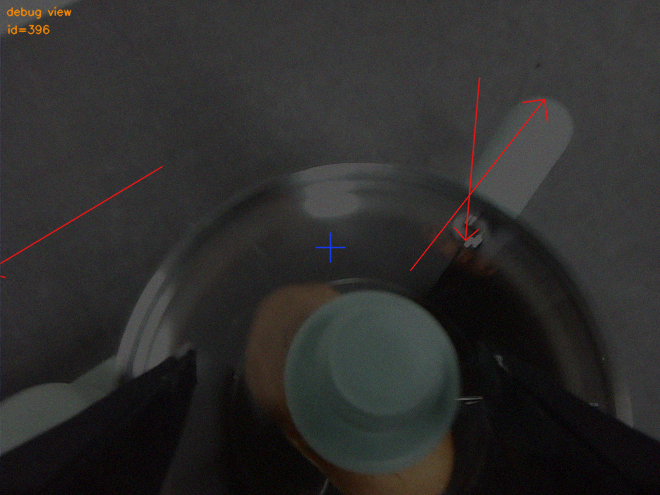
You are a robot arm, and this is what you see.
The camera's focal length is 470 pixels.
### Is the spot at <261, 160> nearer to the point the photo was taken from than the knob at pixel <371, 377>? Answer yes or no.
no

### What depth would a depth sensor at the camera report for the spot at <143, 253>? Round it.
13 inches

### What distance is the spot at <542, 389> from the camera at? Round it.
4 inches

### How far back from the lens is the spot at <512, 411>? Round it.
4 inches

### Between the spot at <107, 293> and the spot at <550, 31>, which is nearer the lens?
the spot at <107, 293>

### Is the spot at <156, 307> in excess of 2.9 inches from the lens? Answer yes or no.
yes

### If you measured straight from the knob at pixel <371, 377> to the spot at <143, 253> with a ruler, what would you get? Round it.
10 inches

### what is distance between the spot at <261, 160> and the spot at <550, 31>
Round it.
11 inches

